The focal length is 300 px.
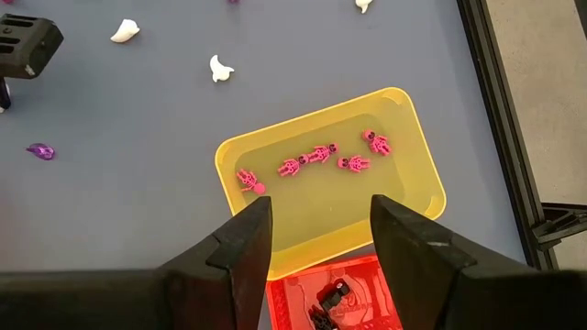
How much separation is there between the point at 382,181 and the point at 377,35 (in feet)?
0.553

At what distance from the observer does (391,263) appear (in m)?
0.090

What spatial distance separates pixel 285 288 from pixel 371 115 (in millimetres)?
208

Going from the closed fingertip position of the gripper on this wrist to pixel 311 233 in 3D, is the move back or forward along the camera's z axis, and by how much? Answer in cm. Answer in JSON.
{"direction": "forward", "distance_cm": 21.0}

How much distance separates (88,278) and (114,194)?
0.318 meters

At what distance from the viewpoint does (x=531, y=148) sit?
122.8 cm

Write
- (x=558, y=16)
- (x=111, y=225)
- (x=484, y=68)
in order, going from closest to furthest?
(x=111, y=225) → (x=484, y=68) → (x=558, y=16)

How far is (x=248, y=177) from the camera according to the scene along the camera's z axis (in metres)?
0.310

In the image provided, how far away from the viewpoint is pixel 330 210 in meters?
0.322

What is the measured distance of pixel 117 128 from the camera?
0.315 metres

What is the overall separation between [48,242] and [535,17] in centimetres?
176.5

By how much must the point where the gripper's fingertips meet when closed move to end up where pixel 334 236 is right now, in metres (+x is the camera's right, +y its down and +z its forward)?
(0.034, 0.058, 0.205)

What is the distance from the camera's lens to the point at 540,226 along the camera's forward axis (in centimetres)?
31.7

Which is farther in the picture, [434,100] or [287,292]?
[434,100]

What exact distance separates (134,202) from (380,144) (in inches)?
10.52

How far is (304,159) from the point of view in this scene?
316mm

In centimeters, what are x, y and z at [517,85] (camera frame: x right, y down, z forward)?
(95.0, -33.1, 124.4)

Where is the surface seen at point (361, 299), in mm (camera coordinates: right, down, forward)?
(75, 145, 319)

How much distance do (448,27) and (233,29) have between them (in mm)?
250

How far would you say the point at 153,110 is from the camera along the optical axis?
0.319 m

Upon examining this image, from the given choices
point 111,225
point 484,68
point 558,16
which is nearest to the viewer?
point 111,225

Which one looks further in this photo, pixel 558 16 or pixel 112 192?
pixel 558 16

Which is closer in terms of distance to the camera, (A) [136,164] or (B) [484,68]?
(A) [136,164]

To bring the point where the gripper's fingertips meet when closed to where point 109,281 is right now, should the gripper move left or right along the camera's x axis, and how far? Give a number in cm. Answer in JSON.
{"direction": "left", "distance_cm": 3.2}

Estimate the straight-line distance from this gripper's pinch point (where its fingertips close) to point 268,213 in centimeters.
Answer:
2.5

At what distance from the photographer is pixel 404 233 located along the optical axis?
80 millimetres

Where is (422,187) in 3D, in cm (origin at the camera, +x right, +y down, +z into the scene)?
(12.9, 2.3, 29.6)
